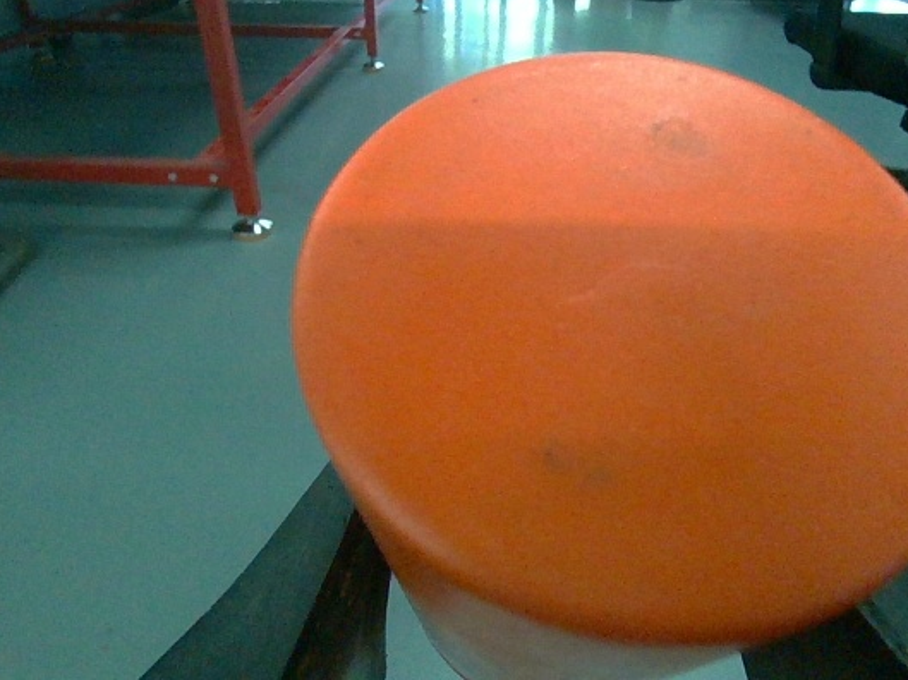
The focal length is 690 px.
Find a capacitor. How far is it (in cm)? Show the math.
Pixel: (635, 337)
Edge pixels: (496, 67), (780, 636)
Apparent span = sqrt((780 - 496)^2 + (636 - 67)^2) = 636 px
Physical span ≈ 6.1 cm
Distance = focal length * physical span / apparent span = 690 * 6.1 / 636 = 6.6 cm
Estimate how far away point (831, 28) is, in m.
1.22
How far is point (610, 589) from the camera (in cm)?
5.6
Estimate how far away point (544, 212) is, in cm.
7.2
